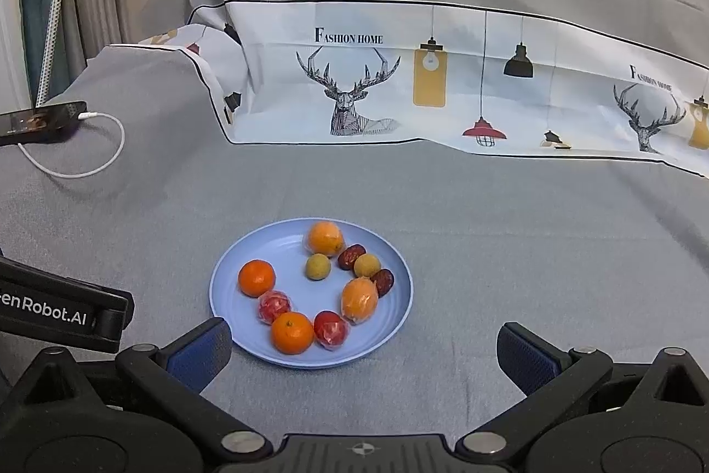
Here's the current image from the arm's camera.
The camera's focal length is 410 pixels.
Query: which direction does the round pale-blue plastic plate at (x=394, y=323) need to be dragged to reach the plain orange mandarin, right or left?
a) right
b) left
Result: b
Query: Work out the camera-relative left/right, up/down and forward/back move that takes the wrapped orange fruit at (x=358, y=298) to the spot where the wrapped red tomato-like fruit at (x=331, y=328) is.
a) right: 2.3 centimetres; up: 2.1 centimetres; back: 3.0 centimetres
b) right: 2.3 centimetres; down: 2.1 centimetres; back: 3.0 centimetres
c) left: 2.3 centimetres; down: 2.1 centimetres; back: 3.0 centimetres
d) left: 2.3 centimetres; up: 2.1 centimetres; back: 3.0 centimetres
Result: c
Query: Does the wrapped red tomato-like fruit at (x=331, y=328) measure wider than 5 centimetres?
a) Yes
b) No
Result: b
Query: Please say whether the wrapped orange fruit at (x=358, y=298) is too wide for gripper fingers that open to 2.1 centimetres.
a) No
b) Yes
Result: b
